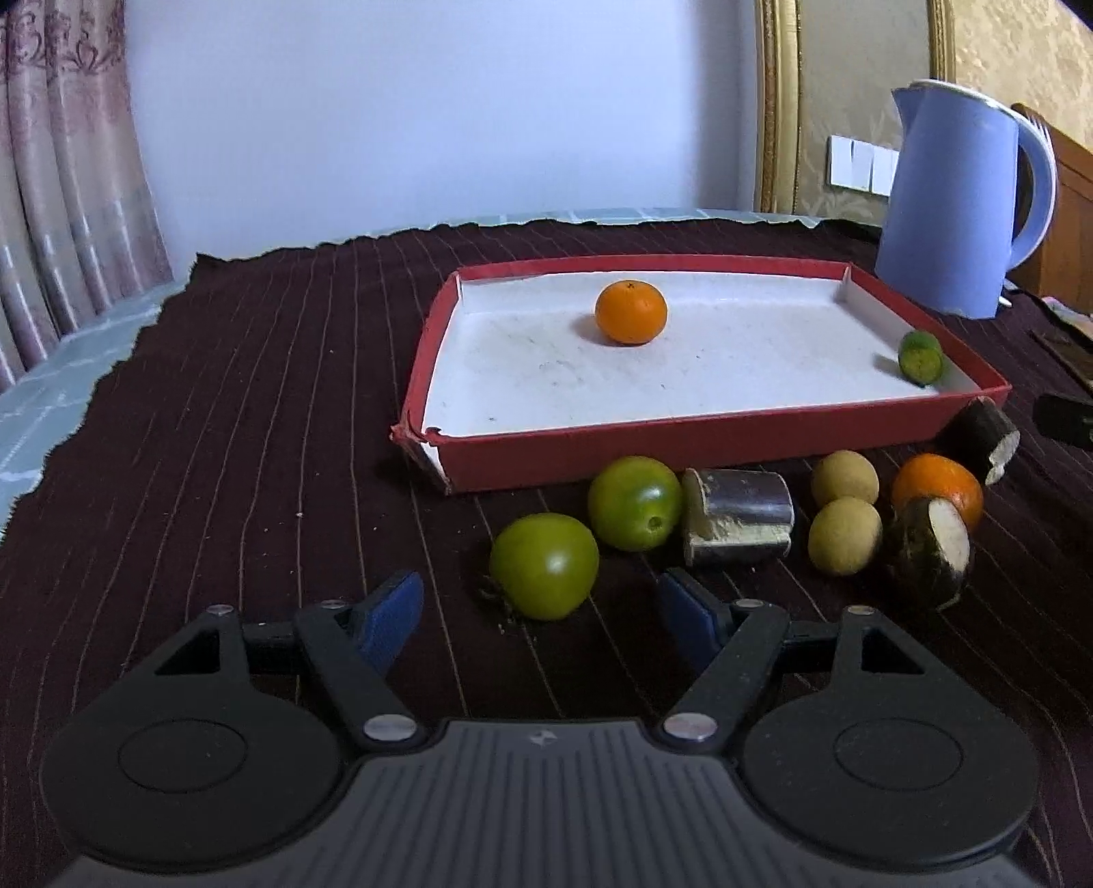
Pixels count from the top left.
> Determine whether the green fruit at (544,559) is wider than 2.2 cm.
yes
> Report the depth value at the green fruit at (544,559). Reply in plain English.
I'd say 14.6 cm.
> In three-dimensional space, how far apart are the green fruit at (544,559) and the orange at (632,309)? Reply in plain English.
Straight line: 18.5 cm.
